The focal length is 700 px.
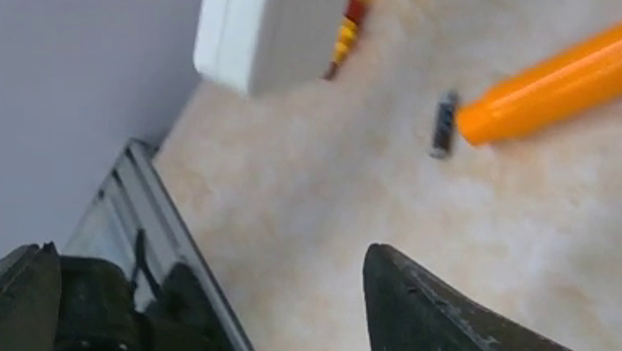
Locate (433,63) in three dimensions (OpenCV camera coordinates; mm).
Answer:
(79, -74, 472)

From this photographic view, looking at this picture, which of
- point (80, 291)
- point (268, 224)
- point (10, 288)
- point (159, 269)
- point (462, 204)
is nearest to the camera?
point (10, 288)

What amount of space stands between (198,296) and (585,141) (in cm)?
31.9

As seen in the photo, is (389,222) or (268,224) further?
(268,224)

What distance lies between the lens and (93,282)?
456 mm

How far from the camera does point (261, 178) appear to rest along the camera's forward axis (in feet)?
1.86

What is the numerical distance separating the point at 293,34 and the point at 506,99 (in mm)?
241

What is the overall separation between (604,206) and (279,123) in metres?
0.28

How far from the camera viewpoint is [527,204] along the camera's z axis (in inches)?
15.31

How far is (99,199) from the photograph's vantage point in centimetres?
76.9

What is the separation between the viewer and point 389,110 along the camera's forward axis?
1.601 feet

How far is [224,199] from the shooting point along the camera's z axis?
0.60 m

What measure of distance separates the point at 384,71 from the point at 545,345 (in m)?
0.41

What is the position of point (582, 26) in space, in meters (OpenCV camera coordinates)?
(0.146, -0.081, 0.400)

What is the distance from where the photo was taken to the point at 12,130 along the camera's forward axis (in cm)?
69.0

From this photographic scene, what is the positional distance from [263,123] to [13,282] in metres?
0.48

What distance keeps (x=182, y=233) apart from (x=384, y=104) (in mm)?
235

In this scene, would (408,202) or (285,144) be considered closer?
(408,202)

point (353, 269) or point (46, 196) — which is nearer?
point (353, 269)

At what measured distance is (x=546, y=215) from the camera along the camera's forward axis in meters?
0.38

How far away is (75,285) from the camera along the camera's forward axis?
44.9cm

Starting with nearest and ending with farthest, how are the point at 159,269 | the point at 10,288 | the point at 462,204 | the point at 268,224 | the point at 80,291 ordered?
the point at 10,288
the point at 462,204
the point at 80,291
the point at 268,224
the point at 159,269

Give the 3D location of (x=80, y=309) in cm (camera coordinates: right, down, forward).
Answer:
(-14.8, 8.6, 43.7)
